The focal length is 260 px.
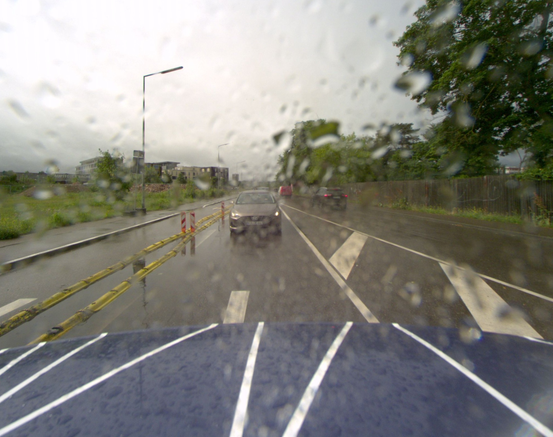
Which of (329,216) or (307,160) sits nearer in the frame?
(329,216)

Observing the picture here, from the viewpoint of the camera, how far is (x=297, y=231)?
32.9ft

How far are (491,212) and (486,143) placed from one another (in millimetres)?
11204

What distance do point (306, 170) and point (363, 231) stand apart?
99.2 ft

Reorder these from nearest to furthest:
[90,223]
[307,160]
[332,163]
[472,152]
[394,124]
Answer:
1. [90,223]
2. [472,152]
3. [332,163]
4. [307,160]
5. [394,124]

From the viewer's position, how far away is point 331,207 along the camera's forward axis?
1746cm

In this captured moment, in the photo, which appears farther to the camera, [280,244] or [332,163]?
[332,163]

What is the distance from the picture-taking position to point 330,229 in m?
10.5

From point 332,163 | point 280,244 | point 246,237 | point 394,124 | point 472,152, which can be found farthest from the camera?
point 394,124

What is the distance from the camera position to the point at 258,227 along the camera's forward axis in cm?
861

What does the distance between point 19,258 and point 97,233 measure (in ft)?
10.7

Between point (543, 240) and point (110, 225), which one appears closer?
point (543, 240)

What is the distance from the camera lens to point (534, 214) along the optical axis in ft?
36.3

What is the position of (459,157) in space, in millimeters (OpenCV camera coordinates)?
(42847, -14754, 63325)

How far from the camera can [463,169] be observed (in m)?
62.7

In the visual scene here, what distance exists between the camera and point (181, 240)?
331 inches

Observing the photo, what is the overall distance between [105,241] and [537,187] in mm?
16117

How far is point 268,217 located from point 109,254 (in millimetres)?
4524

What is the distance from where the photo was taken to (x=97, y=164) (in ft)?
75.9

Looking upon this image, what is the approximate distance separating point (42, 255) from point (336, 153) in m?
28.7

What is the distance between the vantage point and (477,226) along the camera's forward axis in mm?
11618

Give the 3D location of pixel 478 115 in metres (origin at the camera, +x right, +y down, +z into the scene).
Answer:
(15.23, -7.90, 20.07)

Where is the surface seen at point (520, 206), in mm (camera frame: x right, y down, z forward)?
(10219, -565, 11669)
